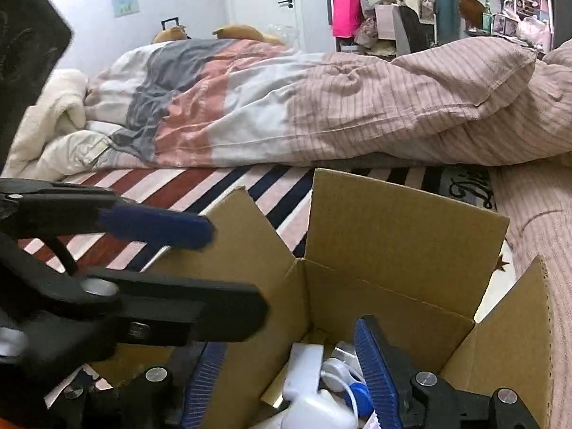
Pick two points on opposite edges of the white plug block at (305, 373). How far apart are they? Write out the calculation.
True span ≈ 2.8 cm
Opposite edges: (285, 370), (320, 376)
Span in pixels = √((320 − 285)² + (376 − 370)²) = 36 px
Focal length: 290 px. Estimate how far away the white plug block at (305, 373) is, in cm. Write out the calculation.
Distance from the camera = focal length × true span / span in pixels = 290 × 2.8 / 36 = 22.6 cm
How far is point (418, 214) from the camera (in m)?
0.16
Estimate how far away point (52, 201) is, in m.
0.10
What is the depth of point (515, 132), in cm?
30.6
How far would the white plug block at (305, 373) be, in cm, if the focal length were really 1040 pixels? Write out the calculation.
Distance from the camera = focal length × true span / span in pixels = 1040 × 2.8 / 36 = 80.9 cm
